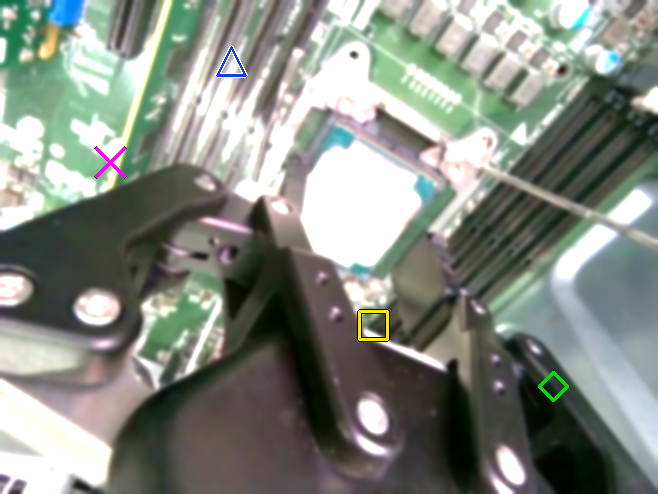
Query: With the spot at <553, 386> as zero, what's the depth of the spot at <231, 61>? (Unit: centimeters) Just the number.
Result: 3.5
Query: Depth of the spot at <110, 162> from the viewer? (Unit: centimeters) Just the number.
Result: 16.0
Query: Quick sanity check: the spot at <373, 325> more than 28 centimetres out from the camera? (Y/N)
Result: N
